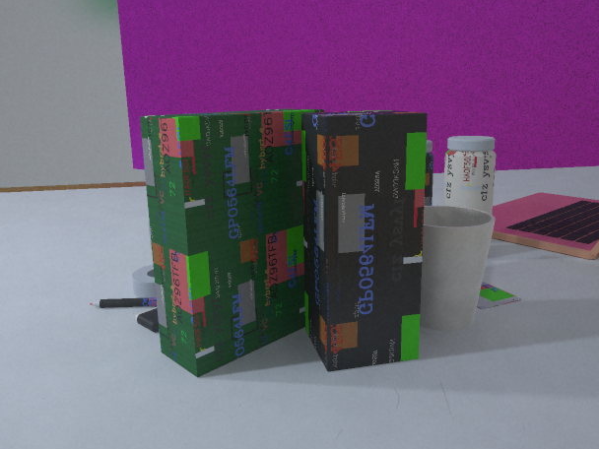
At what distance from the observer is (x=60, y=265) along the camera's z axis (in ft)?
2.11

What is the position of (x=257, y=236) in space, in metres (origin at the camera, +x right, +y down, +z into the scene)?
(-0.034, 0.010, 0.401)

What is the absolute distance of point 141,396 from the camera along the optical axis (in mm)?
361

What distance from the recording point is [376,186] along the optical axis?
359 millimetres

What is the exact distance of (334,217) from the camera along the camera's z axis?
0.36 metres

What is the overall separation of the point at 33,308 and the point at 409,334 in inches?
14.94

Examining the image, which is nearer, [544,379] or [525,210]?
[544,379]

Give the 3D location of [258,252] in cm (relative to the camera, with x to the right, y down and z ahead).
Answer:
(-3.3, 2.3, 40.4)

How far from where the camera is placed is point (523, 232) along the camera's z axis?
70.5 cm

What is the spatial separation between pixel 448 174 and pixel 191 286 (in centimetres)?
38.7

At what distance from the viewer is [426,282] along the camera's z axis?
0.44 meters

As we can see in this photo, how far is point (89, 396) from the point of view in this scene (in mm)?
362

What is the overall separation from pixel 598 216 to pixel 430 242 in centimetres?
50.6

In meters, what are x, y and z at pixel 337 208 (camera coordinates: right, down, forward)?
(0.027, -0.012, 0.356)

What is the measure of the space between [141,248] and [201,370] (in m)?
0.36

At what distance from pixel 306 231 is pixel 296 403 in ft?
0.45

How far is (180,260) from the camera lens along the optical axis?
1.202 feet

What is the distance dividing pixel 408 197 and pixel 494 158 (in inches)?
11.56

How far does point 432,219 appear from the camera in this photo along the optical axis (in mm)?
492
